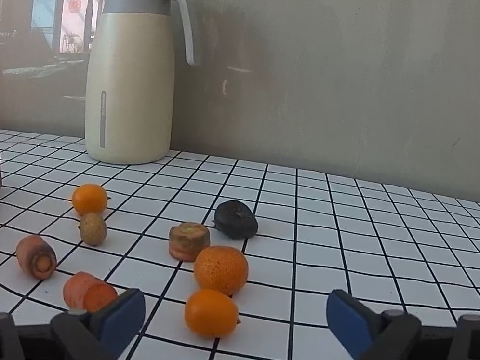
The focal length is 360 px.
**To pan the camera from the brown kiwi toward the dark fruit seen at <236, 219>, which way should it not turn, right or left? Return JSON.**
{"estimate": "left"}

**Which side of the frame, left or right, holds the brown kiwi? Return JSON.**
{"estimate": "left"}

